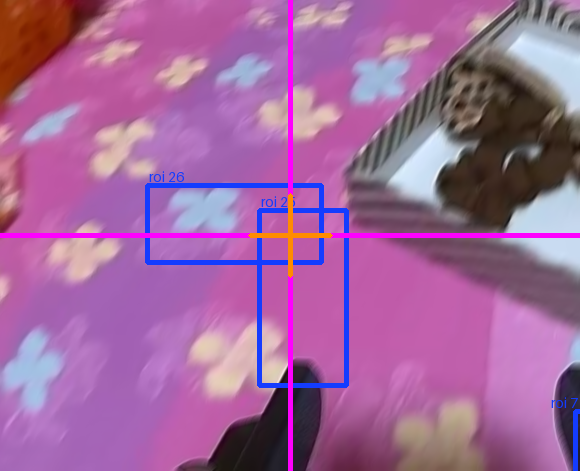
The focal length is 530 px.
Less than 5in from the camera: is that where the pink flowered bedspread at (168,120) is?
nope
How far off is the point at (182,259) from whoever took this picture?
approx. 10.4in
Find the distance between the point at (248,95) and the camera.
approx. 13.4in
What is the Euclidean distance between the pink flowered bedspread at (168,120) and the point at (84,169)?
approx. 2.4in
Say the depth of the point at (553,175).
approx. 9.2in
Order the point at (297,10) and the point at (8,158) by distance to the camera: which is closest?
the point at (8,158)
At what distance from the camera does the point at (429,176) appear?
approx. 10.6in
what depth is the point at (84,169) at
approx. 12.5in
